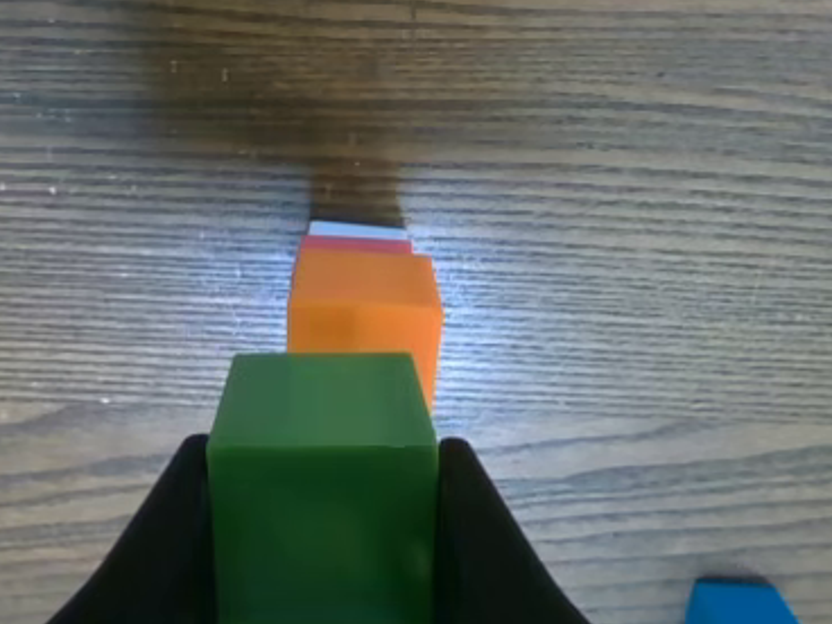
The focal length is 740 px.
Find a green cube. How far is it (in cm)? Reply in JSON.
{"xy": [319, 444], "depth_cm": 8.7}
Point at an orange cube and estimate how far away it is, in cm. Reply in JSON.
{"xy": [365, 308], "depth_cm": 13.3}
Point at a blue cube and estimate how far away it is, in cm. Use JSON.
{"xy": [738, 618], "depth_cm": 21.9}
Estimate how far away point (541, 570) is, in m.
0.071
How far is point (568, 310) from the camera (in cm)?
20.3
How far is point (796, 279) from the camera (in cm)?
19.7
